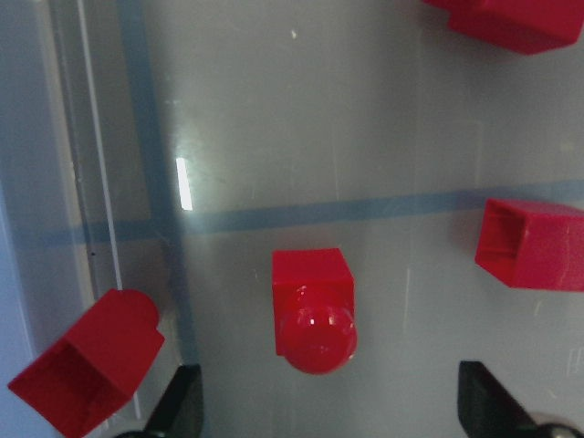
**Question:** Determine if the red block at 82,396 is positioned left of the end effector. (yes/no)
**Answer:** yes

